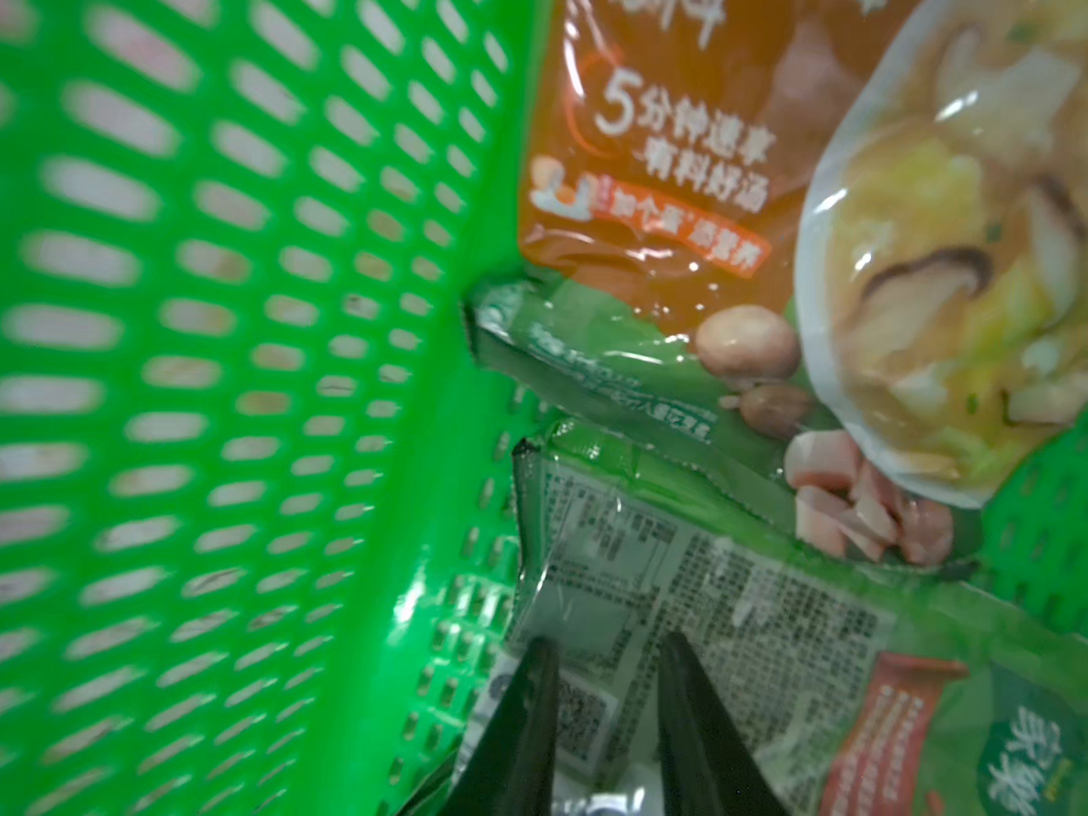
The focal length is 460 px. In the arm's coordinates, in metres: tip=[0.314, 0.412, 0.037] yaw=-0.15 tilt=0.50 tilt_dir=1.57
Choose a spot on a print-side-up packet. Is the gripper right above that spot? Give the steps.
Print-side-up packet: at (700, 606)
Spot straight below the gripper: (607, 659)
Gap right in the picture ≈ 0.018 m
Gap up in the picture ≈ 0.013 m
Picture right, in the arm's axes = (cos(yaw), sin(yaw)) = (cos(-0.15), sin(-0.15)) = (0.989, -0.149)
Picture up, in the arm's axes = (-sin(yaw), cos(yaw)) = (0.149, 0.989)
Move = gap right * picture right + gap up * picture up = 0.018 * (0.989, -0.149) + 0.013 * (0.149, 0.989) = (0.020, 0.010) m
Target = tip + move = (0.314, 0.412) + (0.020, 0.010) = (0.334, 0.422) m
Length of the move = sqrt(0.020^2 + 0.010^2) = 0.022 m
Lined up (within 0.02 m)? 0.022 >= 0.02, so no
